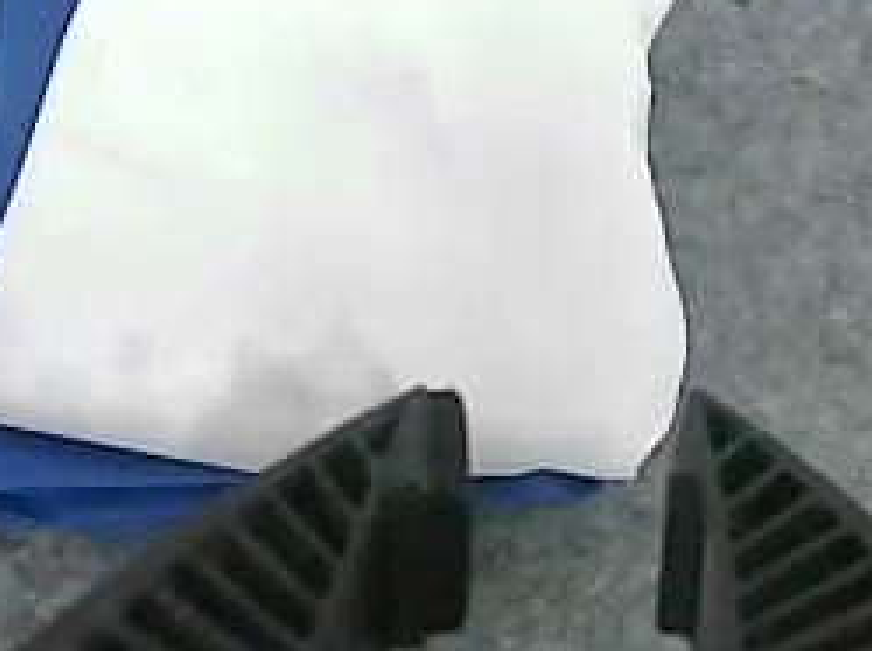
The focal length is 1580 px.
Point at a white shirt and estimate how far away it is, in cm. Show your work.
Location: (348, 159)
Opposite edges: (38, 105), (652, 189)
Size in pixels = √((652 − 38)² + (189 − 105)²) = 620 px
True size ≈ 12.0 cm
Distance from the camera = focal length × true size / size in pixels = 1580 × 12.0 / 620 = 30.6 cm
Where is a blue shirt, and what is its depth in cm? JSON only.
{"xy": [43, 1], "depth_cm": 32.2}
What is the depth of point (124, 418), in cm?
27.8
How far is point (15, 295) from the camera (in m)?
0.285
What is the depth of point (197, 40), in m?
0.313
